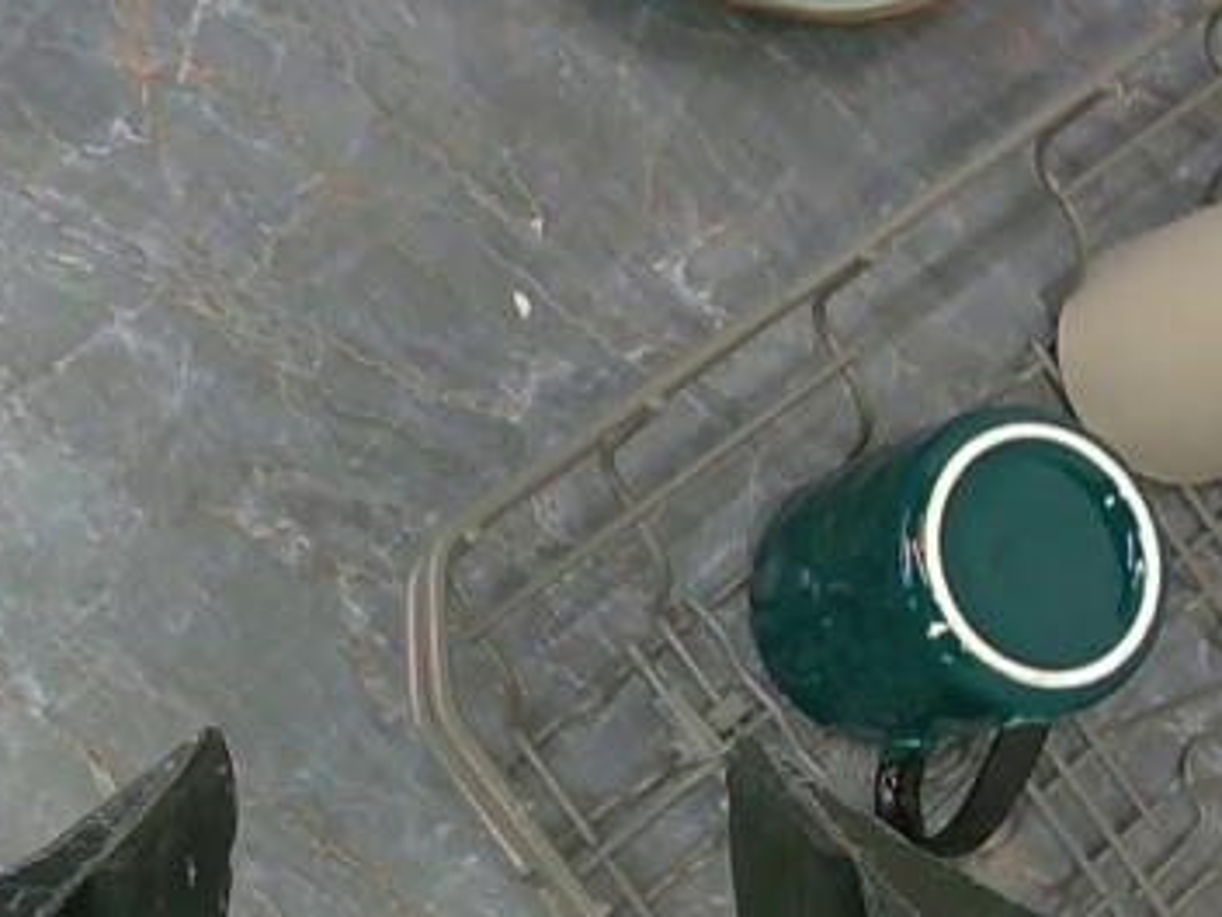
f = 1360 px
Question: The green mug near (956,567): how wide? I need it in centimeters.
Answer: Maybe 10.9 centimeters.

